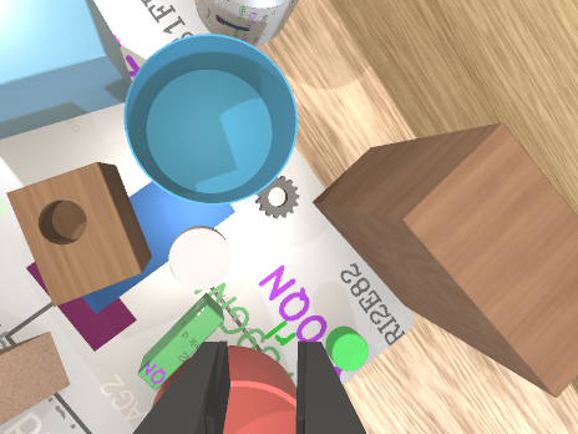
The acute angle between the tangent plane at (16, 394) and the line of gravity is 49 deg.
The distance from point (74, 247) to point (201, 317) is 10.1 cm.
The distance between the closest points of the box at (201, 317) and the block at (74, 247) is 5.0 cm.
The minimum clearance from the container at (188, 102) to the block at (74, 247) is 2.2 cm.
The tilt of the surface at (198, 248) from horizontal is 0 deg.
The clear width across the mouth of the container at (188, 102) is 10.4 cm.
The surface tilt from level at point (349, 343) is 0 deg.
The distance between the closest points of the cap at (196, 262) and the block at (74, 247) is 1.4 cm.
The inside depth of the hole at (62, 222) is 3.2 cm.
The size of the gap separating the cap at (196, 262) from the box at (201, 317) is 0.8 cm.
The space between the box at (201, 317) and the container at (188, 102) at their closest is 7.3 cm.
